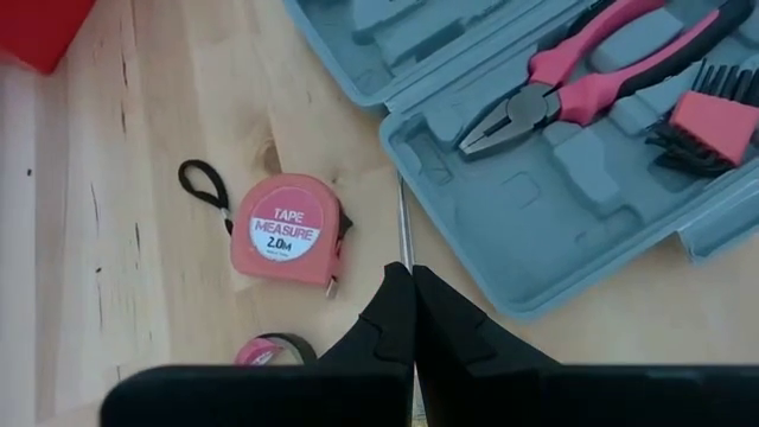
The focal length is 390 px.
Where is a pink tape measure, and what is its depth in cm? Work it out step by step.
Pixel: (293, 223)
Endpoints: (246, 274), (271, 177)
Apparent size = √((271 − 246)² + (274 − 177)²) = 100 px
True size ≈ 5.4 cm
Distance from the camera = focal length × true size / apparent size = 390 × 5.4 / 100 = 21.1 cm
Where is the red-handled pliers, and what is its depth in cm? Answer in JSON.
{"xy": [547, 101], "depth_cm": 19.6}
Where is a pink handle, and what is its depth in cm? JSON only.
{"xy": [554, 63], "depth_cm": 19.8}
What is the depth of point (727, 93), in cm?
18.2
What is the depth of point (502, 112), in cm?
20.0
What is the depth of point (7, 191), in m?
0.271
